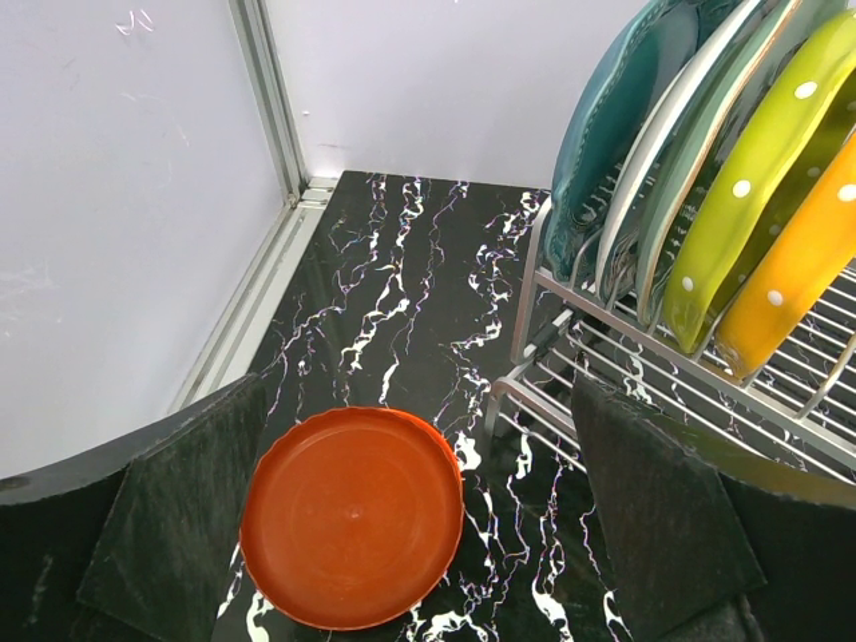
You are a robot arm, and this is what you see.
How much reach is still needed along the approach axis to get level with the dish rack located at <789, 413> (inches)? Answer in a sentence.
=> The fingertips would draw level with the dish rack located at <789, 413> after a forward move of 2.4in.
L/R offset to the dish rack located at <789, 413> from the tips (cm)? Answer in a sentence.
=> I need to move sideways to line up with the dish rack located at <789, 413>, and the move is 19.1cm right.
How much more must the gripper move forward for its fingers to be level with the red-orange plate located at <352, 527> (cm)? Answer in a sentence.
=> Only counting the approach direction, the red-orange plate located at <352, 527> is forward of the fingertip plane by 6.5cm.
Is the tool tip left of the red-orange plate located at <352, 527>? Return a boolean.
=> false
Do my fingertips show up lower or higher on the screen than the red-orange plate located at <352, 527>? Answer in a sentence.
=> In the picture, the fingertips appear higher than the red-orange plate located at <352, 527>.
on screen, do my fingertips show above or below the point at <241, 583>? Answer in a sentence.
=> The fingertips appear above the point at <241, 583> in the picture.
